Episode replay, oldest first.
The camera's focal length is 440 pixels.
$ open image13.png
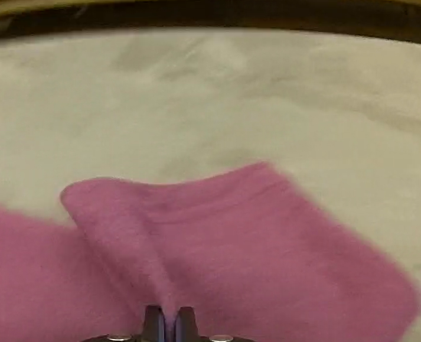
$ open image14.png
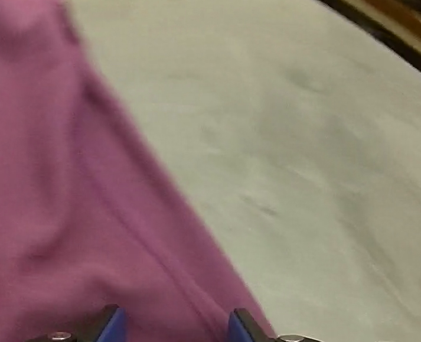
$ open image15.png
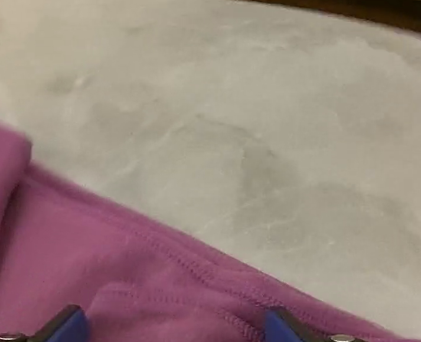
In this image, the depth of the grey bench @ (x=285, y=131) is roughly 32.3 cm.
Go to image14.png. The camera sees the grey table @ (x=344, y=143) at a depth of 32.1 cm.
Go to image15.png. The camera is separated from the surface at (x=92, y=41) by 42.5 cm.
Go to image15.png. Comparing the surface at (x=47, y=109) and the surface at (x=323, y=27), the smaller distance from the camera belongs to the surface at (x=47, y=109).
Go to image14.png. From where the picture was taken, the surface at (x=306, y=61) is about 38.6 cm away.
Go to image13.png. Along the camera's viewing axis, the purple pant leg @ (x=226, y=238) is 18.0 cm out.
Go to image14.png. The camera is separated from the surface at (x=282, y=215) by 26.1 cm.
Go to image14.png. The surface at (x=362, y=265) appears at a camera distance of 25.1 cm.
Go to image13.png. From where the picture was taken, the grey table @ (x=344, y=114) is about 26.5 cm away.
